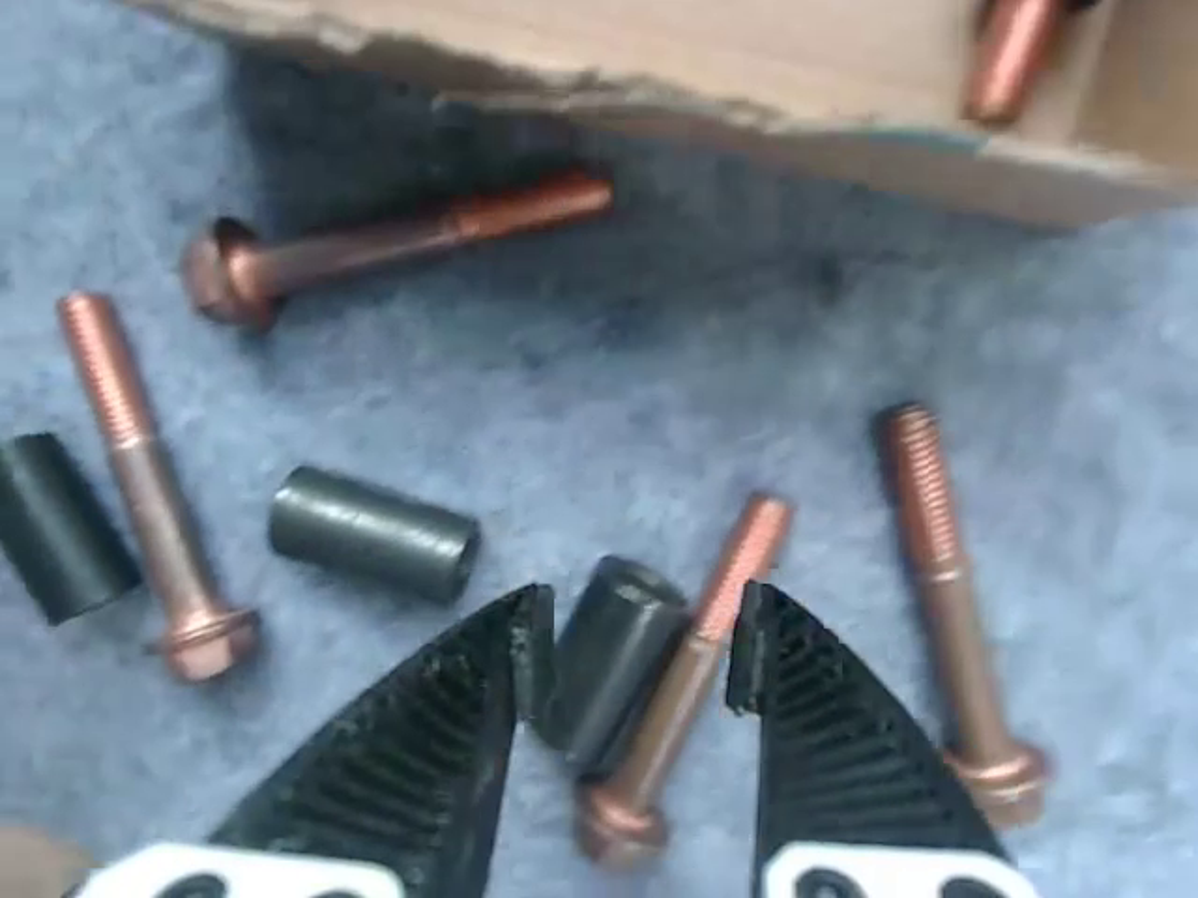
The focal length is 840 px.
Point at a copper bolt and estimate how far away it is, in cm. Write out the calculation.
Pixel: (210, 637)
Endpoints: (58, 310), (224, 668)
Size in the image = √((224 - 58)² + (668 - 310)²) = 395 px
Actual size ≈ 7.2 cm
Depth = focal length × actual size / size in the image = 840 × 7.2 / 395 = 15.3 cm
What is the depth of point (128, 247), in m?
0.16
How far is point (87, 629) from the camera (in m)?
0.17
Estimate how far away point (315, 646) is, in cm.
16.7
